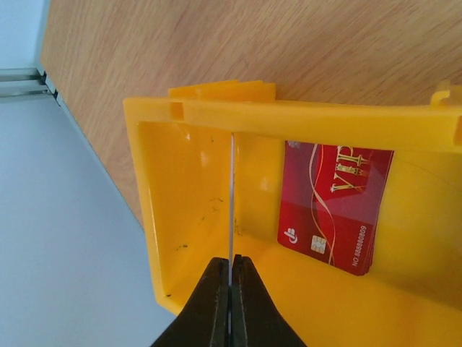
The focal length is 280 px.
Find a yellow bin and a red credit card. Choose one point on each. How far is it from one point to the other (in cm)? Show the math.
Yellow bin: at (406, 303), depth ~ 14.5 cm
Red credit card: at (333, 183), depth ~ 15.5 cm
Difference in the image plane ~ 7.0 cm
Depth difference = 15.5 - 14.5 = 1.0 cm
Straight-line distance = sqrt(difference in the image plane**2 + depth difference**2) = sqrt(7.0**2 + 1.0**2) = 7.1 cm
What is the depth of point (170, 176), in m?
0.14
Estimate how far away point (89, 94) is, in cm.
28.5
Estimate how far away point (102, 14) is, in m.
0.23
